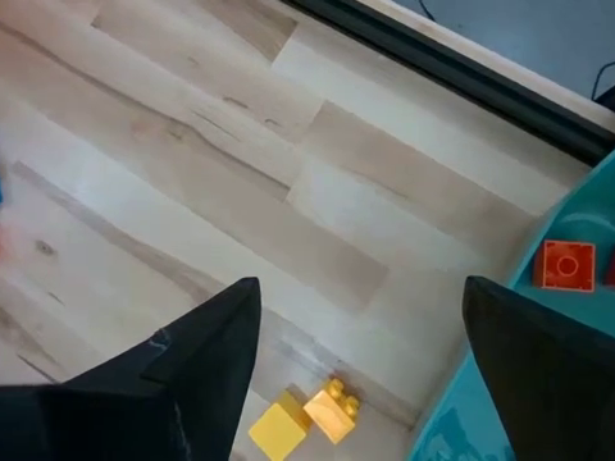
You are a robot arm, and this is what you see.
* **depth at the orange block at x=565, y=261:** 0.267 m
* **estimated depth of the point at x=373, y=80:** 0.323 m
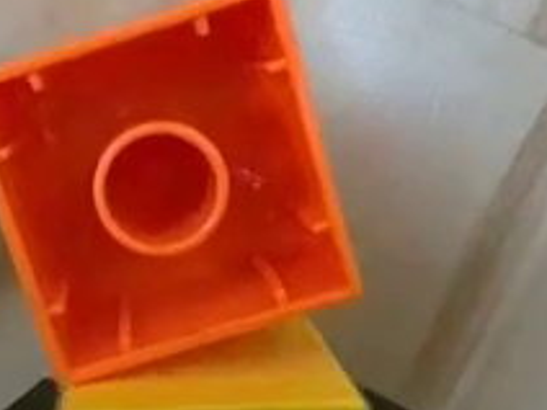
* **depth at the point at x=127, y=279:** 0.087 m
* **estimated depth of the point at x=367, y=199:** 0.106 m
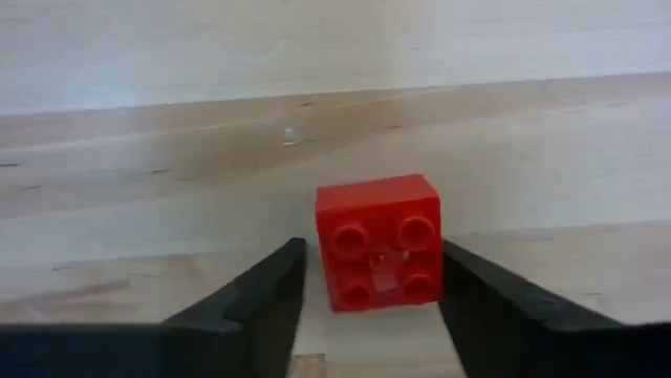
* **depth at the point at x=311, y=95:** 0.088 m
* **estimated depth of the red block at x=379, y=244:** 0.084 m
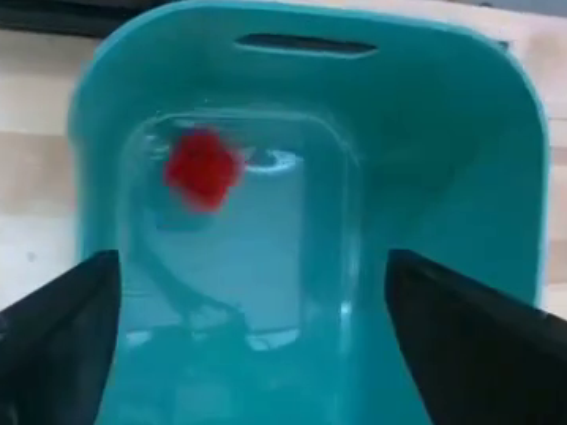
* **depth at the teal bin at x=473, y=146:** 0.246 m
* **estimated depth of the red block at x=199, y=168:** 0.265 m
